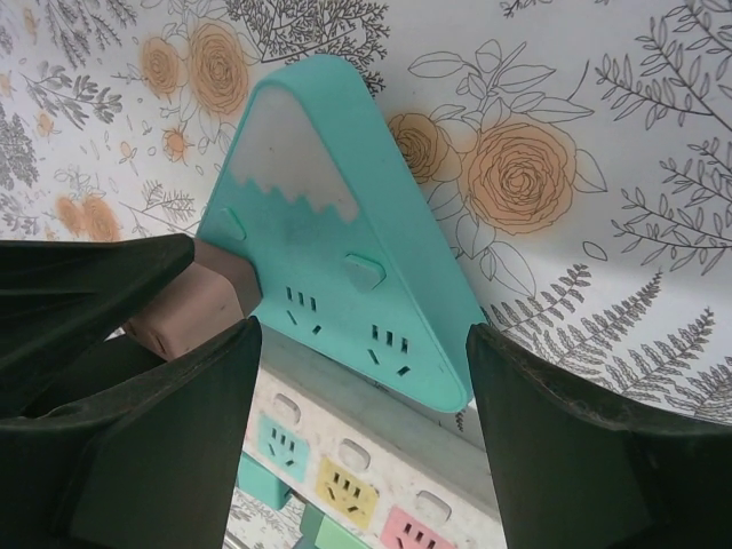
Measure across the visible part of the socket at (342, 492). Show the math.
True size ≈ 3.4 cm
Edge pixels: (317, 476), (372, 511)
Size in pixels = sqrt((372 - 317)^2 + (511 - 476)^2) = 65 px
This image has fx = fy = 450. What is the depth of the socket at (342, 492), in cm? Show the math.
Depth = focal length * true size / size in pixels = 450 * 3.4 / 65 = 23.5 cm
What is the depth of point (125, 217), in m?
0.299
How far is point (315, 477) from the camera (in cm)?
23.8
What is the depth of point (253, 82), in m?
0.202
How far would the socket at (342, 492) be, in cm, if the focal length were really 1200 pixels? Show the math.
Depth = focal length * true size / size in pixels = 1200 * 3.4 / 65 = 62.8 cm
